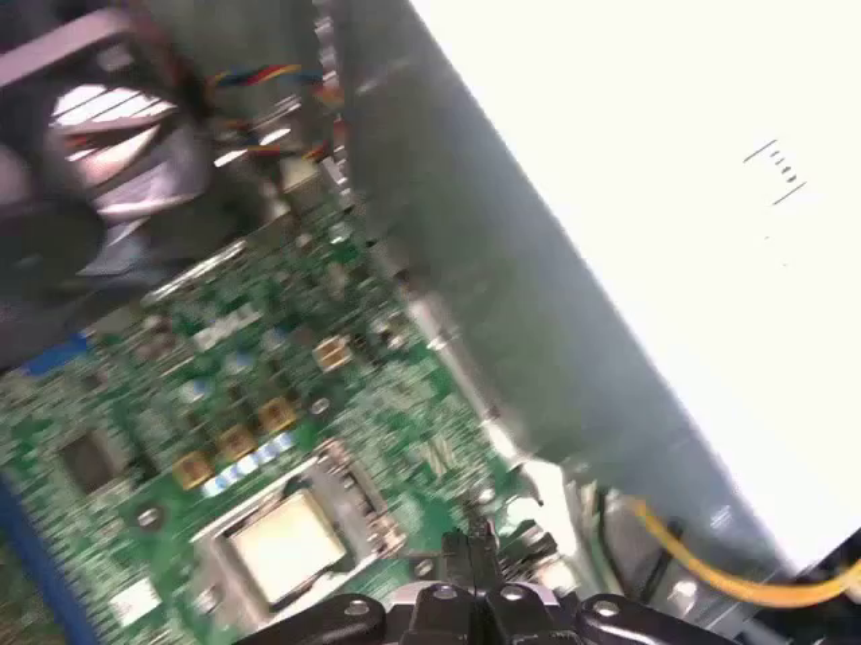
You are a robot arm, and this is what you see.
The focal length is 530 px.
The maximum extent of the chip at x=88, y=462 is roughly 0.019 m.
